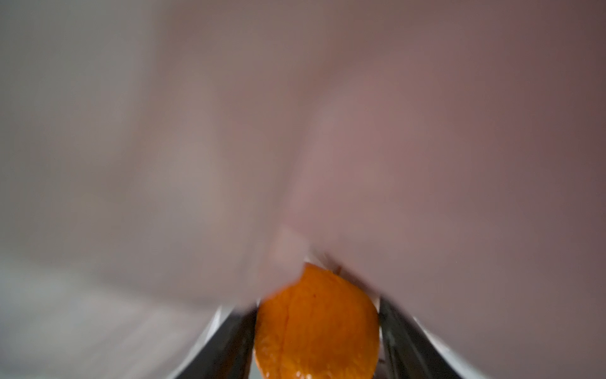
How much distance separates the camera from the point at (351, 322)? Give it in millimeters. Around 84 mm.
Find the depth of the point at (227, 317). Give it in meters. Around 0.080 m.
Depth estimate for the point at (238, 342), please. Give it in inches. Around 2.8 in.
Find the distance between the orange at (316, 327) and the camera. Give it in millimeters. Around 80 mm.
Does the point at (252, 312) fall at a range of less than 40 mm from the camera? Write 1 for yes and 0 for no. 0
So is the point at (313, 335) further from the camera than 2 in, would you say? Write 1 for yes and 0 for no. 1
